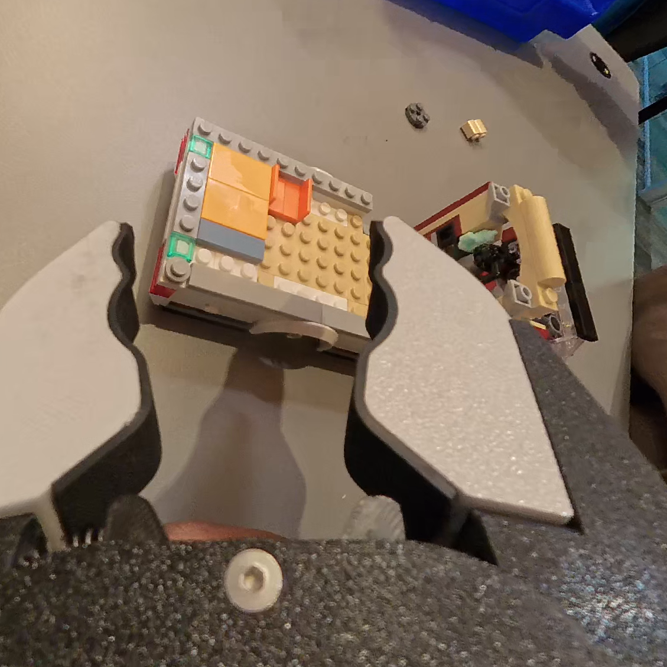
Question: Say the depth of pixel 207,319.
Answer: Approx. 16.5 centimetres

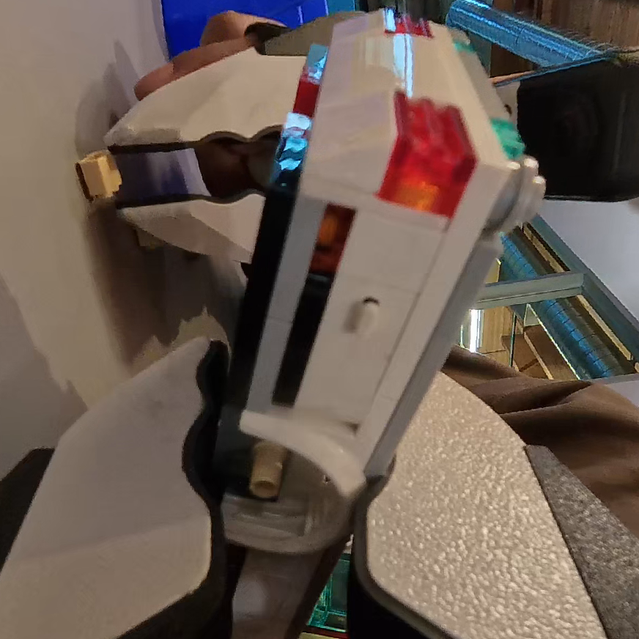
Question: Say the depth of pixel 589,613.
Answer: Approx. 6.6 centimetres

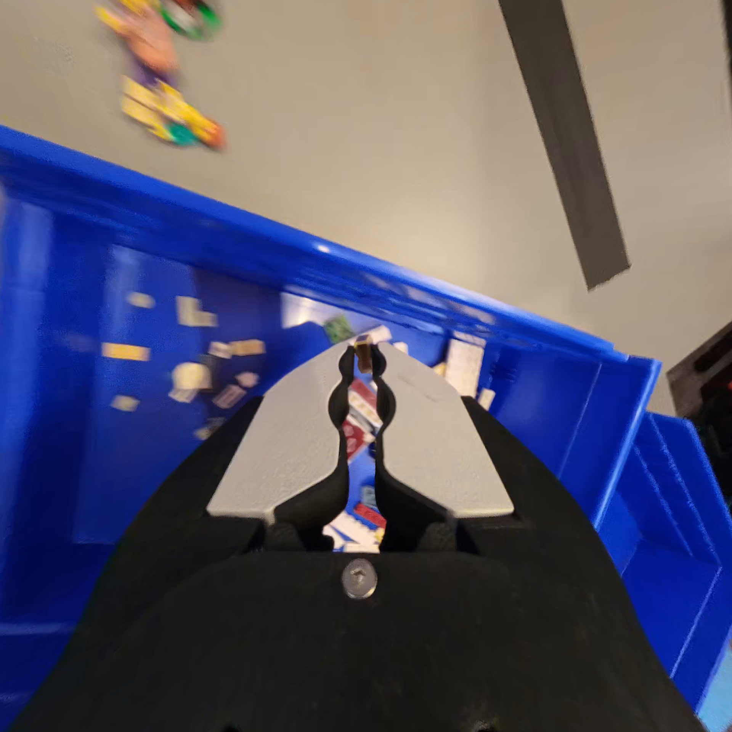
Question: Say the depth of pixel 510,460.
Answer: Approx. 7.5 centimetres

